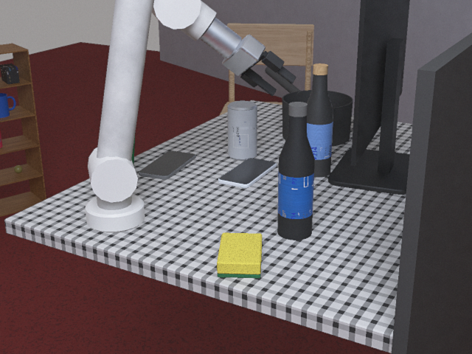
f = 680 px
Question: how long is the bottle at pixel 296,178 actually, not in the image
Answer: Around 0.24 m.

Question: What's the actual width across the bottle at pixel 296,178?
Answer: Around 0.06 m.

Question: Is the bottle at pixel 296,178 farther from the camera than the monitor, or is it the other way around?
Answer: The monitor.

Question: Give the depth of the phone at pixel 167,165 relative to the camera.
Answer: Around 1.47 m.

